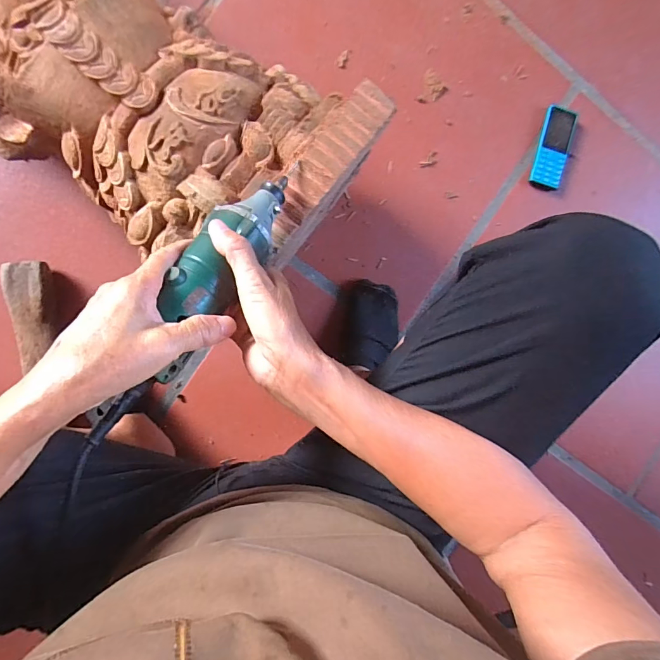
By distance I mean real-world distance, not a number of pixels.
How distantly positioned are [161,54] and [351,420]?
0.40 m

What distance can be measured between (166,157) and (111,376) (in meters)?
0.24

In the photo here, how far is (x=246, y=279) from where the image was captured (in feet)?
0.98

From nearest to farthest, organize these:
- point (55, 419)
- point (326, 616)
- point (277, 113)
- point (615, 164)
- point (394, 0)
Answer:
1. point (326, 616)
2. point (55, 419)
3. point (277, 113)
4. point (394, 0)
5. point (615, 164)

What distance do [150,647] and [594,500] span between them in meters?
0.84

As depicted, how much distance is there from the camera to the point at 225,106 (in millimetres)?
385

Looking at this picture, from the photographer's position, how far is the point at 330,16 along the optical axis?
0.60 metres

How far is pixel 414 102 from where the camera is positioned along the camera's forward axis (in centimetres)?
63.2

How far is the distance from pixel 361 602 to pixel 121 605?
0.15m

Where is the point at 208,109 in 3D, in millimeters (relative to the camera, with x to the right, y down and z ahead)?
(-116, -209, 379)

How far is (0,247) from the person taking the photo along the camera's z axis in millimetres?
542

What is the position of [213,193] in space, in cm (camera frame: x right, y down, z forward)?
(-11.3, -13.2, 38.6)

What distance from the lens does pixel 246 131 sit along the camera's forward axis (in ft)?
1.28

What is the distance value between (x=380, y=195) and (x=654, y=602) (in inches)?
35.47

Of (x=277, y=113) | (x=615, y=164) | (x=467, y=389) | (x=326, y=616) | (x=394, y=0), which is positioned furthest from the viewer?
(x=615, y=164)

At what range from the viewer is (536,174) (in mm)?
661

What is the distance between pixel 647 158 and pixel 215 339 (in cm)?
78.9

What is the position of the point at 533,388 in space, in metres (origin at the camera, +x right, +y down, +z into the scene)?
(0.143, 0.041, 0.280)

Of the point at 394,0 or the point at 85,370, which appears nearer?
the point at 85,370

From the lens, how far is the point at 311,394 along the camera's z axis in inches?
11.66

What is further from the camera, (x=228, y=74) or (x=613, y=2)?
(x=613, y=2)

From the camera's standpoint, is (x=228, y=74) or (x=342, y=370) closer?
(x=342, y=370)

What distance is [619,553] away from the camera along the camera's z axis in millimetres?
750
